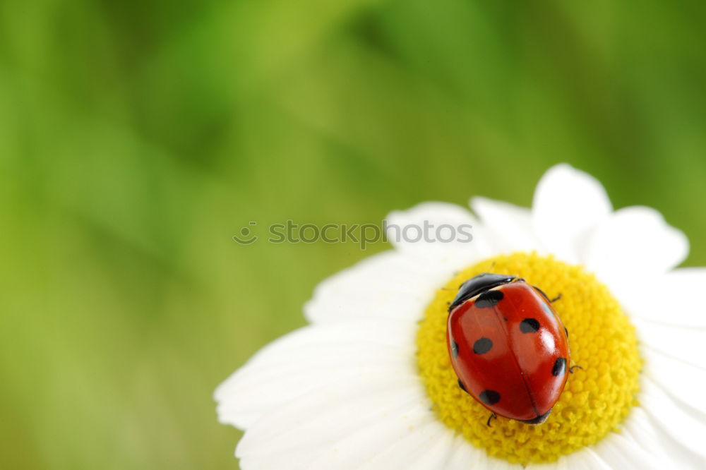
- What is the depth value of the ladybug red shell? A rough figure will do. Spell it out.
- five centimetres
- Need to know how much deeper the spot at x=238, y=298 is than the spot at x=387, y=304. A rough figure will do. Spell it out.
- two centimetres
- Can you tell how far the white petal seen at x=316, y=365 is from the camera? A rough figure will do. Spell it out.
- six centimetres
